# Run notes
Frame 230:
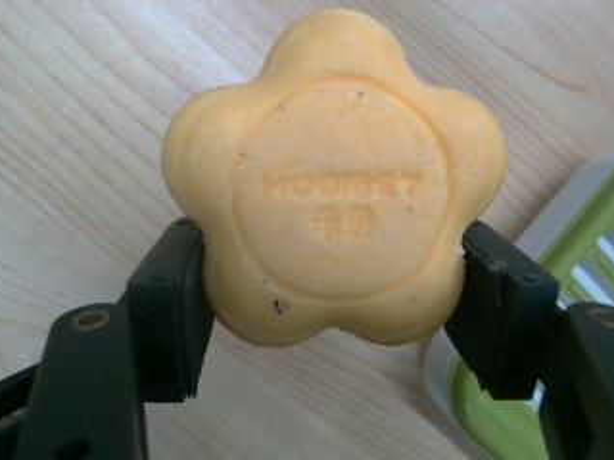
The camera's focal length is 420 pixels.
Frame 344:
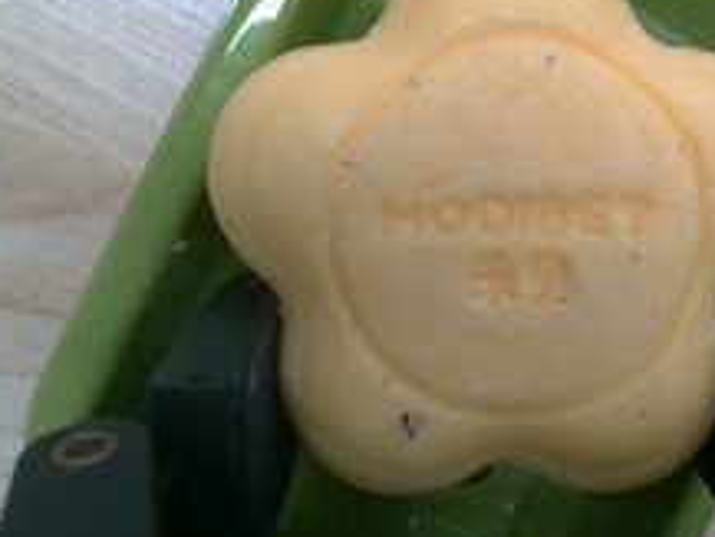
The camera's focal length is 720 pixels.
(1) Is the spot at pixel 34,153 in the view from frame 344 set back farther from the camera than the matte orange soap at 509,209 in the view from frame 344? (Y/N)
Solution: Y
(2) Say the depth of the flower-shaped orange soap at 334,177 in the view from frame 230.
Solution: The flower-shaped orange soap at 334,177 in the view from frame 230 is at a depth of 7 cm.
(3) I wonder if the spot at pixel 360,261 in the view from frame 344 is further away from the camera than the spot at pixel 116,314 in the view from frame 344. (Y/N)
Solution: N
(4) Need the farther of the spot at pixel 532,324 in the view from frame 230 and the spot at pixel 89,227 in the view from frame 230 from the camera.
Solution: Of the spot at pixel 532,324 in the view from frame 230 and the spot at pixel 89,227 in the view from frame 230, the one with the larger depth is the spot at pixel 89,227 in the view from frame 230.
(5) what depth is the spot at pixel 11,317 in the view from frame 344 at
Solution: The estimated depth of the spot at pixel 11,317 in the view from frame 344 from the camera is 13 cm.
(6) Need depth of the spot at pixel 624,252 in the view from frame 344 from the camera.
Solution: Looking through the camera, the spot at pixel 624,252 in the view from frame 344 is about 7 cm away.
